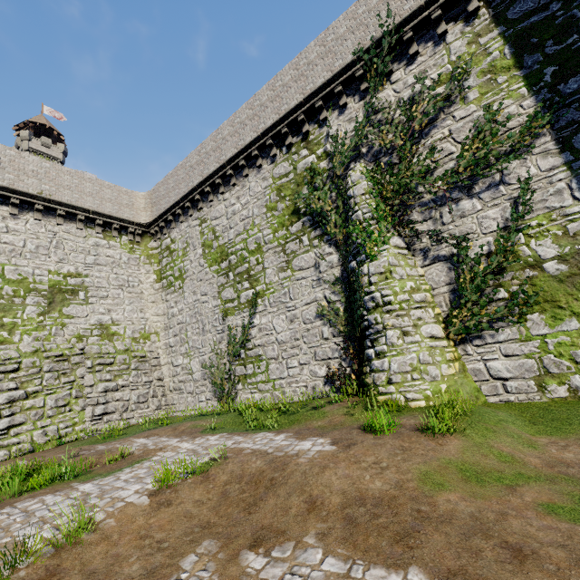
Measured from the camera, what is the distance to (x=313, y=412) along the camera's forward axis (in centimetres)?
973

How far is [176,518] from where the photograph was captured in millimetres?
5285

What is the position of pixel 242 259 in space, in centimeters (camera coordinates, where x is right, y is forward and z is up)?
(-255, 1556, 163)

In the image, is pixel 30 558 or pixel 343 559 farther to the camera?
pixel 30 558

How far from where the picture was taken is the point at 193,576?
3.91 metres

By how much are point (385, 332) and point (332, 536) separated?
639cm

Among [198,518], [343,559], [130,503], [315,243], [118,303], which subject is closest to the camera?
[343,559]

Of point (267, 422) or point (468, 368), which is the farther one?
point (267, 422)

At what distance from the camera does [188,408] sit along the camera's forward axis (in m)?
17.1

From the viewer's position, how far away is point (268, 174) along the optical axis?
1498 cm

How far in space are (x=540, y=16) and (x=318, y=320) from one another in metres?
12.2

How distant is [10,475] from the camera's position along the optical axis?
28.7 feet

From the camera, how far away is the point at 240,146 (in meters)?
15.7

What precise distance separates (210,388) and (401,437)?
39.8 feet

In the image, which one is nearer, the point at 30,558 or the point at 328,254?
the point at 30,558

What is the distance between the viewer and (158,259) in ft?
67.4

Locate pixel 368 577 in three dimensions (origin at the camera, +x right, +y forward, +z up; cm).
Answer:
(89, 330, -327)

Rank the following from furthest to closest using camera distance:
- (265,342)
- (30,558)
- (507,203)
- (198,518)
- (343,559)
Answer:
(265,342) > (507,203) > (198,518) > (30,558) > (343,559)

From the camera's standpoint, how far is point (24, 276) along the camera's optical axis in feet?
48.9

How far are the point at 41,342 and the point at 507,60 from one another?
73.9 feet

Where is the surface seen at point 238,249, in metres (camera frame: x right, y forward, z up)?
(-2.79, 15.80, 2.20)

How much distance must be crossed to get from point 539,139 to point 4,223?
75.4 feet

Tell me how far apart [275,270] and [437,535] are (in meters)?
11.5
